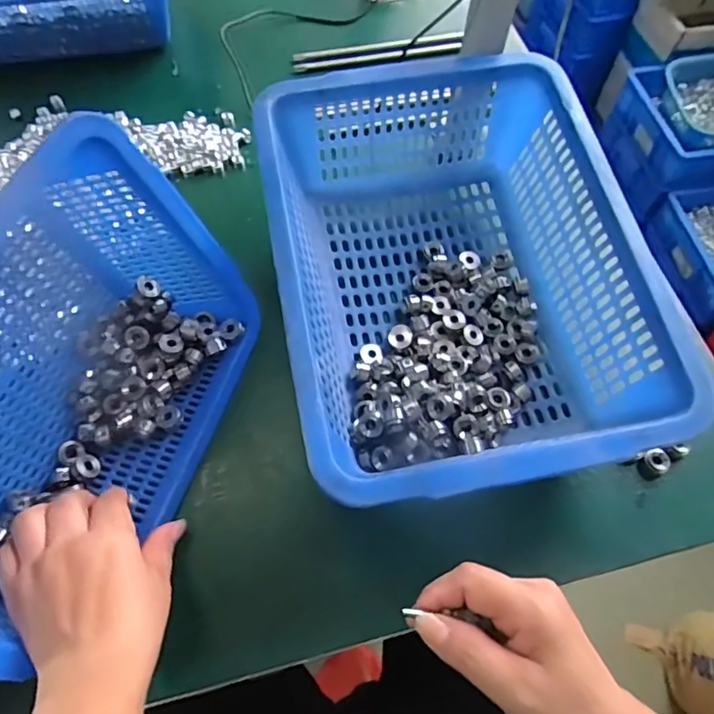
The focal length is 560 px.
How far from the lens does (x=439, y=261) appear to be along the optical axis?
52.0 centimetres

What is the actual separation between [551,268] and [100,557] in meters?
0.415

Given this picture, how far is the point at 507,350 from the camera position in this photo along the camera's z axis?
492 mm

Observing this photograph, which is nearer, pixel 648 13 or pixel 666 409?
pixel 666 409

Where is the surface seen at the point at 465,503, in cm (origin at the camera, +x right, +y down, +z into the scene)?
(9.0, 12.1, 46.4)

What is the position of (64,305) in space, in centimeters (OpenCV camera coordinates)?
(-22.8, -4.1, 43.6)

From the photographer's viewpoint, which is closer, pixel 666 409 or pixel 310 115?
pixel 666 409

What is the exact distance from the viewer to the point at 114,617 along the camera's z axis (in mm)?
327

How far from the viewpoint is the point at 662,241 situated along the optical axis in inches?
58.79

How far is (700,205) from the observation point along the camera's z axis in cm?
144.2

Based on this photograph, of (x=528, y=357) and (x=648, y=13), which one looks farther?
(x=648, y=13)

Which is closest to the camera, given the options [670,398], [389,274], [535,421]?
[670,398]

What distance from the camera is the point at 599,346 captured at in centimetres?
45.1

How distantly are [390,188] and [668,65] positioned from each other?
4.670 feet

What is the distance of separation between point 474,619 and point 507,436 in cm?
17.8

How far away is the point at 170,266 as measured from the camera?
1.504 ft

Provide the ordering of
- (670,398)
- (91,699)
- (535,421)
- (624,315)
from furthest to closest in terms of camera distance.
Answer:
(535,421)
(624,315)
(670,398)
(91,699)

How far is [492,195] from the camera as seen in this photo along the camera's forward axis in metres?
0.570

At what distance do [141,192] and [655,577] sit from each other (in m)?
1.377

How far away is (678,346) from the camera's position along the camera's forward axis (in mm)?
376

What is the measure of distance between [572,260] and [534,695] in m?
0.329

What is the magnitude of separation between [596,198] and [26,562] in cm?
47.5

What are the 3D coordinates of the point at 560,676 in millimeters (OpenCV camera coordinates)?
(101, 159, 279)
